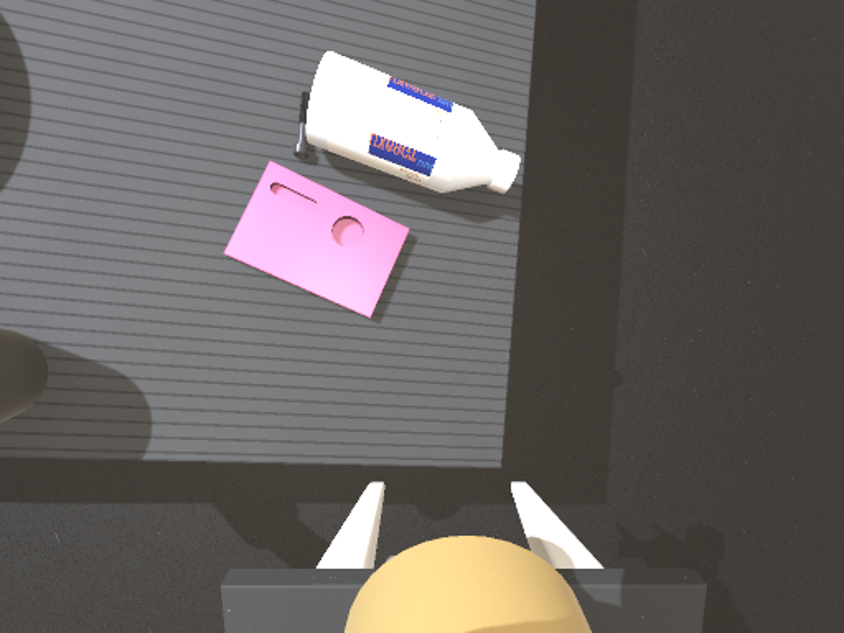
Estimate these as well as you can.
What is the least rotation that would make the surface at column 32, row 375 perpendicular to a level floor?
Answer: Approx. 10°
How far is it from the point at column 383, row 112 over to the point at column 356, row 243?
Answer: Approx. 4 inches
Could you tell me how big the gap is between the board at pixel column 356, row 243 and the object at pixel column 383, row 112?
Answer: Approx. 1 inch
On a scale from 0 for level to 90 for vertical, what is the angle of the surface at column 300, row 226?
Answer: Approx. 0°
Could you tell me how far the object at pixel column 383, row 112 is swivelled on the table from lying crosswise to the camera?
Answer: Approx. 17°
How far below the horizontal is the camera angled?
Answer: Approx. 78°
